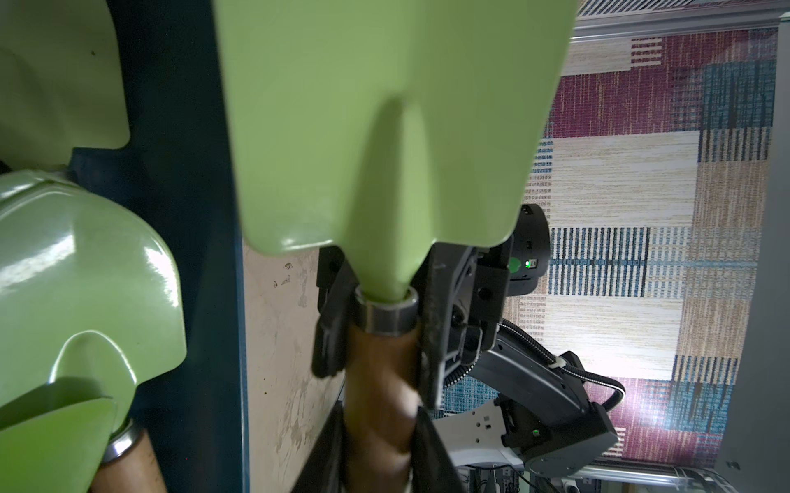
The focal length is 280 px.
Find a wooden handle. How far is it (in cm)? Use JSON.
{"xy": [381, 384], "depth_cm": 7.1}
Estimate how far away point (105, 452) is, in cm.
12.4
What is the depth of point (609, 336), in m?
0.659
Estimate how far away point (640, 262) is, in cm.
63.2
